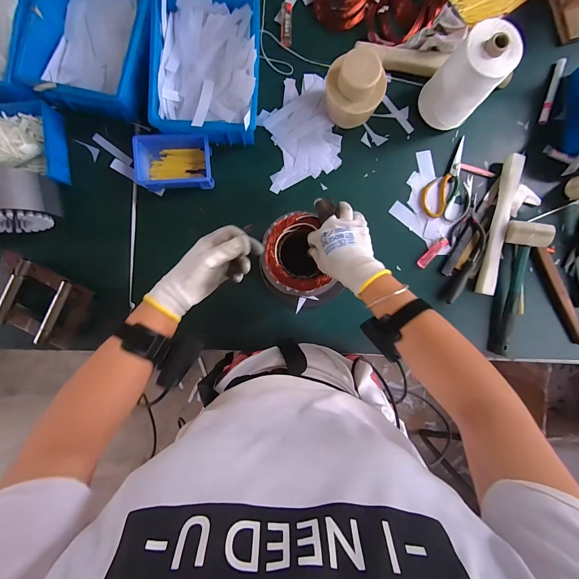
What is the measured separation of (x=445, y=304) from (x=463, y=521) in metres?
0.500

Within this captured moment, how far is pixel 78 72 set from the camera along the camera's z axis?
23.10 inches

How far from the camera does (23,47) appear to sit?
530mm

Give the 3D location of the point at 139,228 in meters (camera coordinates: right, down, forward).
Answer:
(-0.325, -0.132, 0.629)

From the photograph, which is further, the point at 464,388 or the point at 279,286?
the point at 279,286

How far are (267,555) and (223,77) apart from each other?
709 millimetres

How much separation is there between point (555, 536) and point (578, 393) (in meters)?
1.468

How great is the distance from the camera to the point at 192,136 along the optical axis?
575 millimetres

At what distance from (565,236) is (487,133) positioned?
29.1 cm

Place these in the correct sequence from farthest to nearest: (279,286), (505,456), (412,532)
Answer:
(279,286), (505,456), (412,532)

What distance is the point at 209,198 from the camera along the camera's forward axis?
644mm

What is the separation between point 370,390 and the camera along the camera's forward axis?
0.426 meters

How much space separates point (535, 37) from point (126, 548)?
112.5cm

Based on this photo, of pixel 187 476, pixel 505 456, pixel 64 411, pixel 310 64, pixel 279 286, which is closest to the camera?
pixel 187 476

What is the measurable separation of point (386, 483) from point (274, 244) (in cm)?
36.6

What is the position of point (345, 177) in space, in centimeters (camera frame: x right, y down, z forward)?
(12.3, -24.6, 63.7)

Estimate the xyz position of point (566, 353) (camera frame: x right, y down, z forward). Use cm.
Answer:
(62.9, 14.5, 65.8)

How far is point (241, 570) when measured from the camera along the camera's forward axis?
0.154m

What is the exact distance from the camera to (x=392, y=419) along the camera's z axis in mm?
410

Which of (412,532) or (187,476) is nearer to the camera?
(412,532)

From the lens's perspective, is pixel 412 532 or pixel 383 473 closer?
pixel 412 532

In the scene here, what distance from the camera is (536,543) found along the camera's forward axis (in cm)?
18.9

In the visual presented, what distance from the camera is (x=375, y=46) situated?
62.3cm
